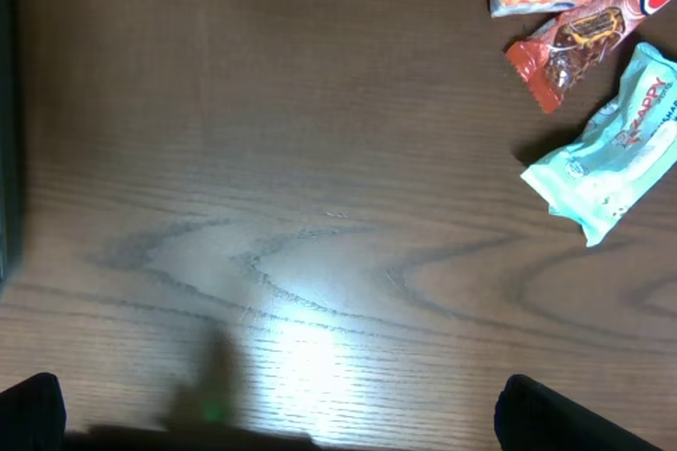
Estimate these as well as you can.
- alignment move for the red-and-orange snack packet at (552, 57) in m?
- Right: 0.180 metres, up: 0.050 metres
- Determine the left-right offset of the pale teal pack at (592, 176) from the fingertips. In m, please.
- Right: 0.204 metres
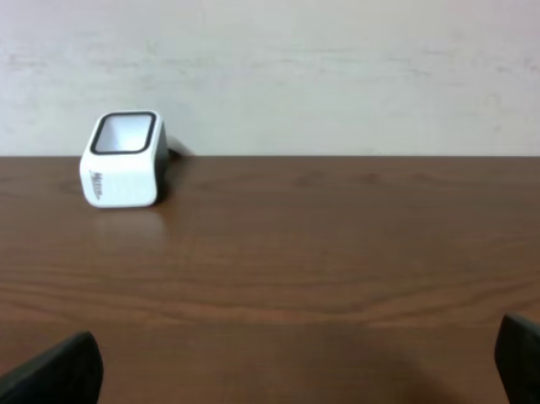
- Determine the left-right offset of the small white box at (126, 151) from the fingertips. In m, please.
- Left: 0.192 metres
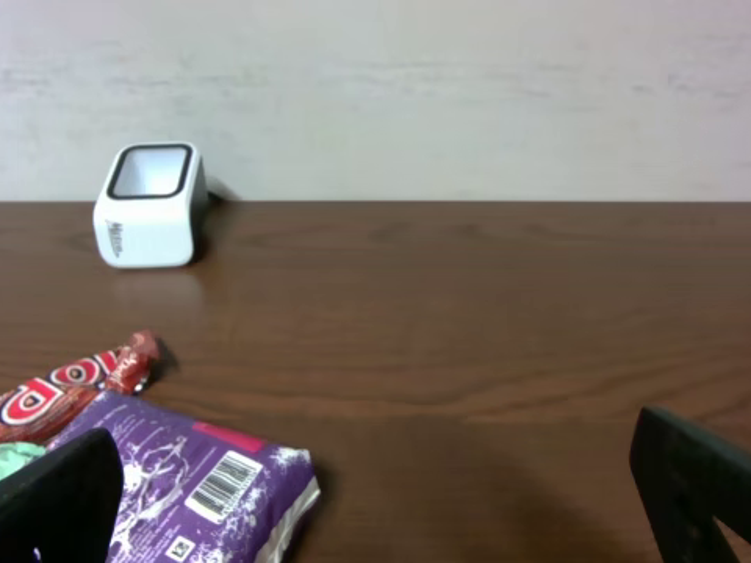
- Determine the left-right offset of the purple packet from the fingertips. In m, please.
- Left: 0.058 metres
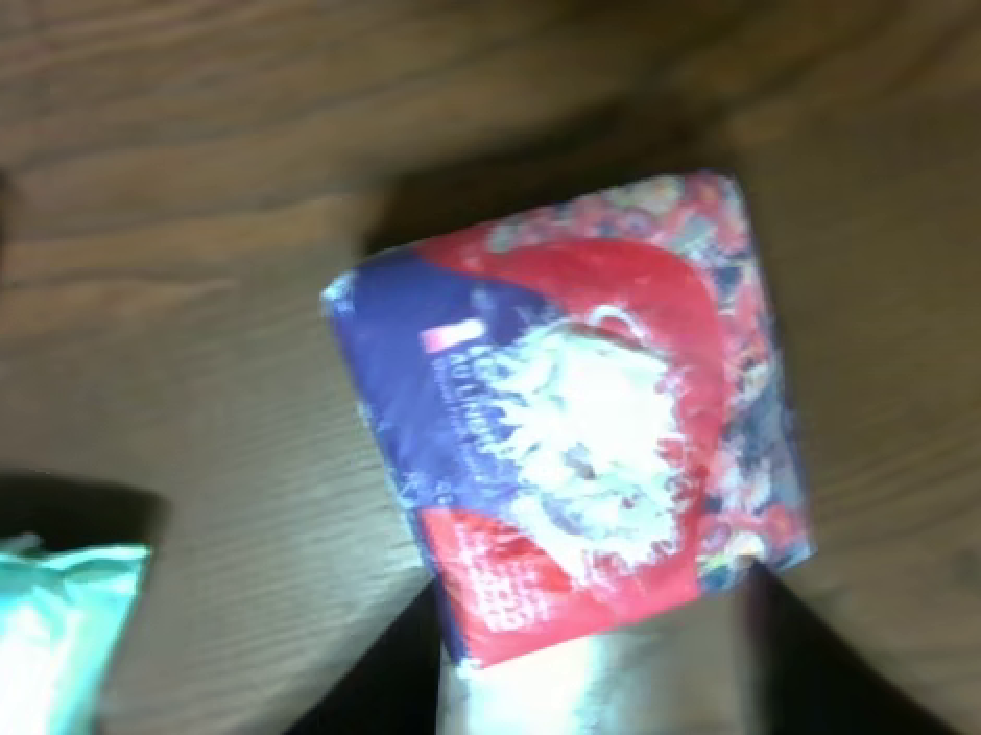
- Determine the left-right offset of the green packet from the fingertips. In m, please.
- Left: 0.178 metres
